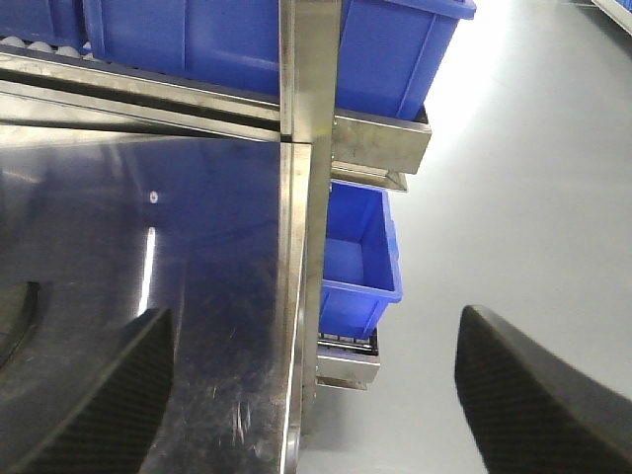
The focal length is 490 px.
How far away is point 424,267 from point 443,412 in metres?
0.482

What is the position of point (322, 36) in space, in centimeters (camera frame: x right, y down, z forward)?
(0.8, -20.1, 53.2)

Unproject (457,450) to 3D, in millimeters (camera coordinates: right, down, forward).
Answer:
(331, 532, 1151)

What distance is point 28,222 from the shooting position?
19.12 inches

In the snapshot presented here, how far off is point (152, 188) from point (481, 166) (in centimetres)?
171.9

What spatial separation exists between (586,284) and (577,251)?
6.12 inches

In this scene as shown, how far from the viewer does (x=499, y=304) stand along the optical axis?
1481 mm

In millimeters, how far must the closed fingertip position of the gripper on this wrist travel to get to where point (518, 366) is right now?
47

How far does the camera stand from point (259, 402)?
1.174 feet

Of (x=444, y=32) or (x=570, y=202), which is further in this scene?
(x=570, y=202)

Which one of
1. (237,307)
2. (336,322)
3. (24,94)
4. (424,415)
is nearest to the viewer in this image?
(237,307)

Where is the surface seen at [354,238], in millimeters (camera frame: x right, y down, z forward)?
(107, 45, 1349)

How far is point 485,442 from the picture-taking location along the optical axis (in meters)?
0.109

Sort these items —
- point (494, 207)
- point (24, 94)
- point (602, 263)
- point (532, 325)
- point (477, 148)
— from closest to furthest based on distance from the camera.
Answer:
point (24, 94), point (532, 325), point (602, 263), point (494, 207), point (477, 148)

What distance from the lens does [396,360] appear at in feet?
4.300

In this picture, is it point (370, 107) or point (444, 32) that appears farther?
point (370, 107)

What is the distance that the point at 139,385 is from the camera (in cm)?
9.6

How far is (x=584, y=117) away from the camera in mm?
2393

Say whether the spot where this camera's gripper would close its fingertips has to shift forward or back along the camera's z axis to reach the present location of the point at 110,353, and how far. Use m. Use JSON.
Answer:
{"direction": "back", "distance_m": 0.029}

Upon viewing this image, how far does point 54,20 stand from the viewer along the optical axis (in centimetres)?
67.8

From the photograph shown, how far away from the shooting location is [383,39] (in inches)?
24.85

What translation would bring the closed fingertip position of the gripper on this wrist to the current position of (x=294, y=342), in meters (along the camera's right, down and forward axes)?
(-0.016, 0.067, 0.277)

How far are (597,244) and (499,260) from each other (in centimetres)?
38.6

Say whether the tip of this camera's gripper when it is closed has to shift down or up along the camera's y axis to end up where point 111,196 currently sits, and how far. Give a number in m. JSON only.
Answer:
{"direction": "up", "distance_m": 0.058}

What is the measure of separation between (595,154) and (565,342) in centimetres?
111.1

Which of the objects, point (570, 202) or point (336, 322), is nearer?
point (336, 322)

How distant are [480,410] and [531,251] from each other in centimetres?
170.4
